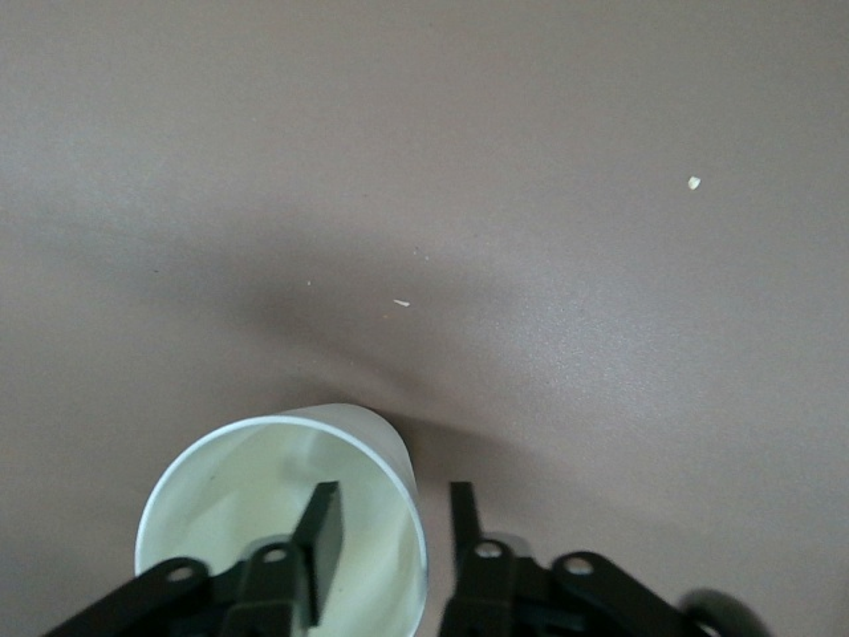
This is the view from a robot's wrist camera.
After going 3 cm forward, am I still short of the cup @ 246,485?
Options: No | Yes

No

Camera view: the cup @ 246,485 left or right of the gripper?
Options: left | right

left

